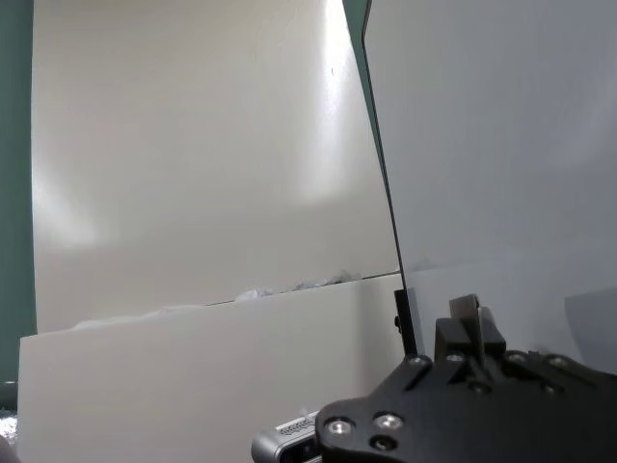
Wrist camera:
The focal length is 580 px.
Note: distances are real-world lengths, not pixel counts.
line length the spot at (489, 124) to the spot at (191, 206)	1.04 m
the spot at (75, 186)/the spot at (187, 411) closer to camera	the spot at (187, 411)
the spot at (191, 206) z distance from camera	1.38 m
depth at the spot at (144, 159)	1.43 m
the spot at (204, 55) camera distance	1.49 m
